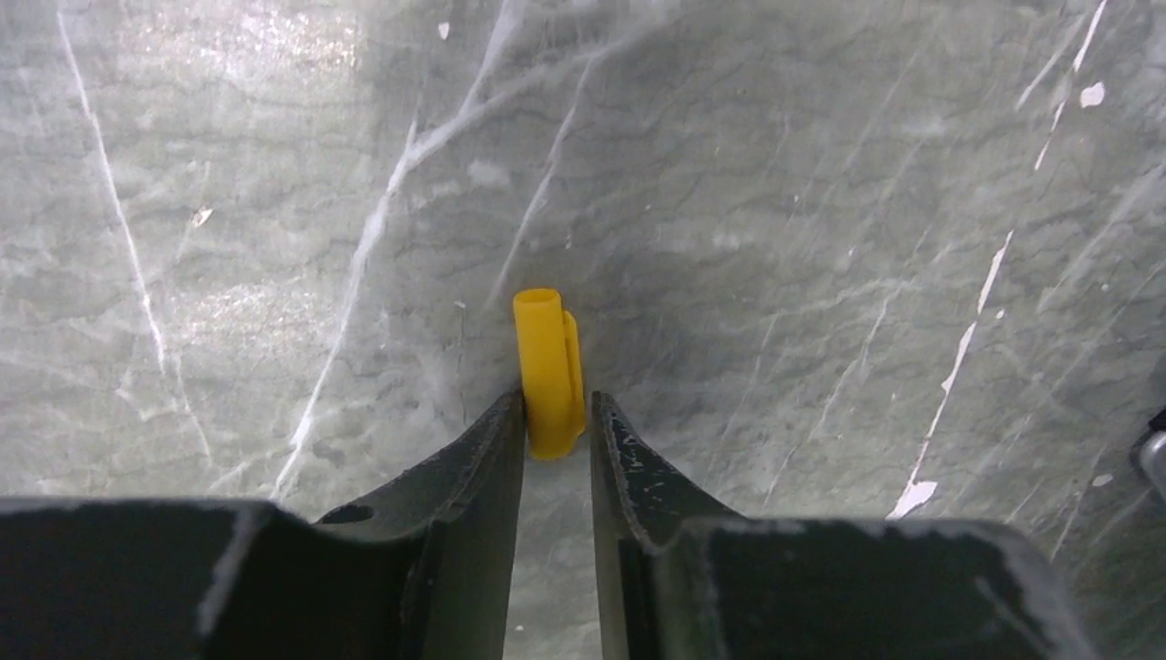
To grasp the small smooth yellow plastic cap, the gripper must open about 15 mm.
